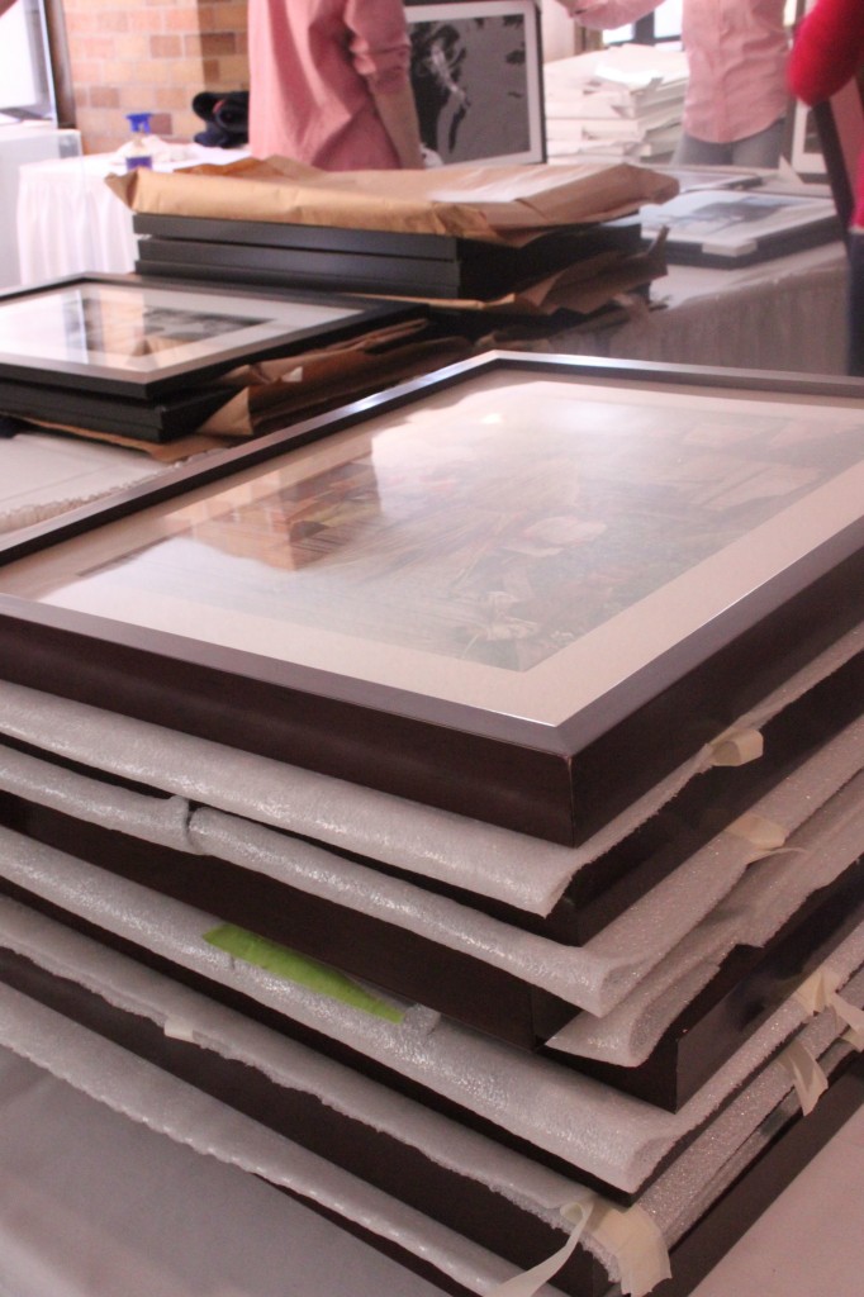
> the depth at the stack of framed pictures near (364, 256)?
roughly 288 cm
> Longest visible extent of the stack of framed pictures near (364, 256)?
roughly 72 cm
